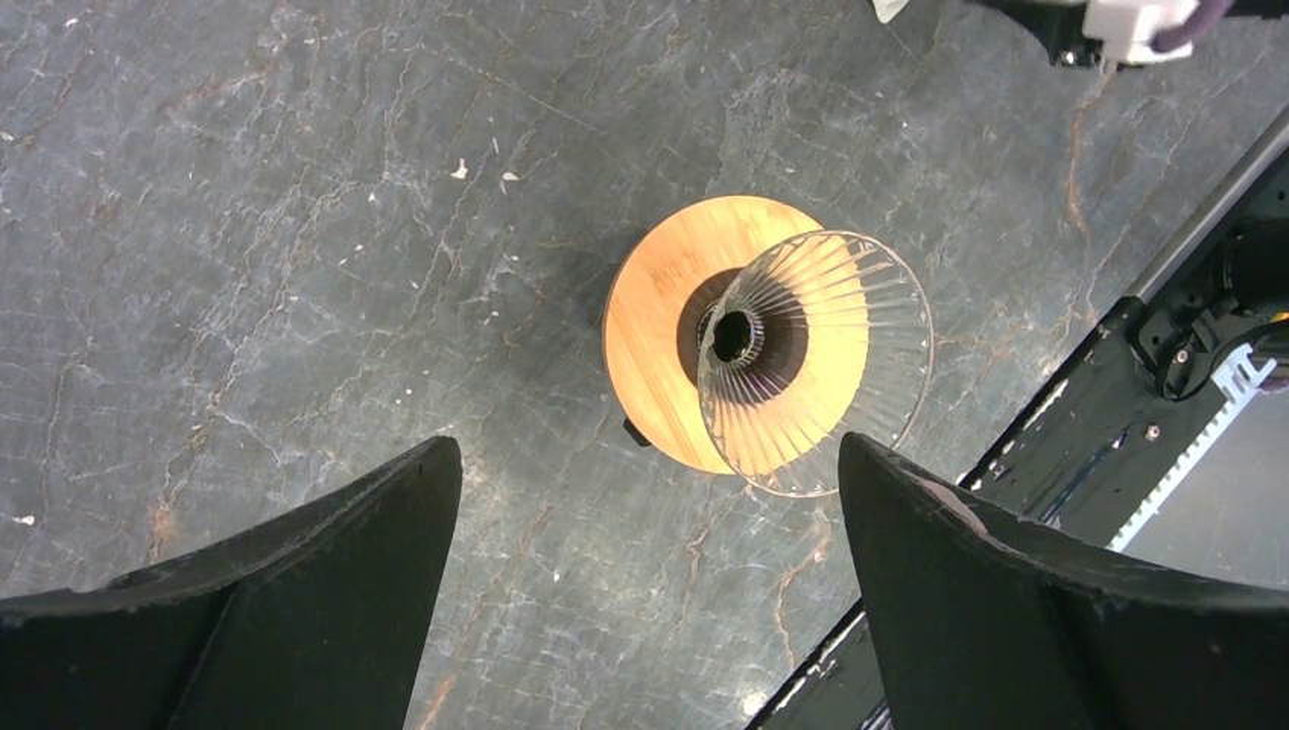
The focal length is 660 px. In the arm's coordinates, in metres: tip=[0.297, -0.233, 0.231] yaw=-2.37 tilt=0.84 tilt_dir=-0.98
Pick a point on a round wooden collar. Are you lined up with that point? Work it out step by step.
Round wooden collar: at (690, 254)
Where the gripper would land if lowered vertically: (571, 377)
Gap right in the picture ≈ 0.043 m
Gap up in the picture ≈ 0.057 m
Picture right, in the arm's axes = (cos(yaw), sin(yaw)) = (cos(-2.37), sin(-2.37)) = (-0.717, -0.697)
Picture up, in the arm's axes = (-sin(yaw), cos(yaw)) = (0.697, -0.717)
Move = gap right · picture right + gap up · picture up = 0.043 · (-0.717, -0.697) + 0.057 · (0.697, -0.717) = (0.009, -0.071) m
Goal = tip + move = (0.297, -0.233) + (0.009, -0.071) = (0.306, -0.304) m
Distance to move = √(0.009² + (-0.071)²) = 0.072 m
Lined up (within 0.02 m)? 0.072 ≥ 0.02, so no
